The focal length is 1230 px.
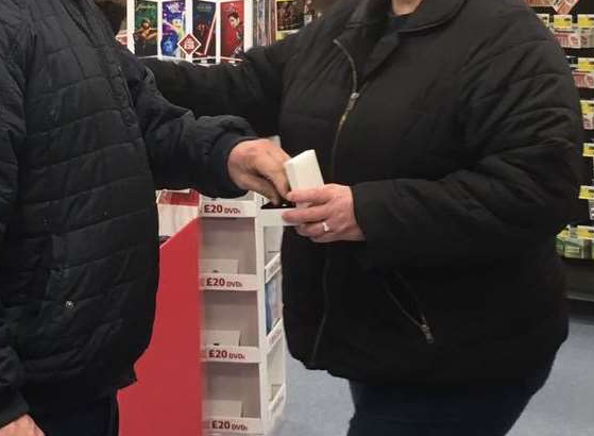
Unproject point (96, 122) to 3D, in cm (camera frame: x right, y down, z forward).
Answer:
(-30, -14, 179)

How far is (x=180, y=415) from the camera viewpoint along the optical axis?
3.65 metres

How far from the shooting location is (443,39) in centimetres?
211

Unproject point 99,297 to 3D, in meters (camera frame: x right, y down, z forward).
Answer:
(-0.29, 0.12, 1.81)

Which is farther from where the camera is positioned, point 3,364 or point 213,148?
point 213,148

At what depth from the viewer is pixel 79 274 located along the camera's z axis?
1.78 metres

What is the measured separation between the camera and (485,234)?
6.72 feet

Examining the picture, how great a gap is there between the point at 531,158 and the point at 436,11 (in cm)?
31

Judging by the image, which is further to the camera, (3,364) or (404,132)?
(404,132)

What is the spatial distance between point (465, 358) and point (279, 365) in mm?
2306

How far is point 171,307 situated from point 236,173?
143cm

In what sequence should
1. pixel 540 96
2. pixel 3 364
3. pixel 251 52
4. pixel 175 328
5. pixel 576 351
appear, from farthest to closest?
pixel 576 351, pixel 175 328, pixel 251 52, pixel 540 96, pixel 3 364

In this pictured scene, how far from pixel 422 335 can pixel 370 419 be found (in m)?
0.19

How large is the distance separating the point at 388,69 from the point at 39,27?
0.66 m

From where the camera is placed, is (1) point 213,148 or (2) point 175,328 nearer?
(1) point 213,148

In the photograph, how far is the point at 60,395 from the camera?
186cm

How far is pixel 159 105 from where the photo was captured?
221 centimetres

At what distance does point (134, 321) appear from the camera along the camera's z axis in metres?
1.90

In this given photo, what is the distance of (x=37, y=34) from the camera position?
5.66 ft

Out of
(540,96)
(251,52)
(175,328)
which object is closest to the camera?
(540,96)

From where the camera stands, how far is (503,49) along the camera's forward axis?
6.80ft

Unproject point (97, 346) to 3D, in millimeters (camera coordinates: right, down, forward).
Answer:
(-299, 192, 1833)

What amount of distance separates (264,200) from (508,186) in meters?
1.90
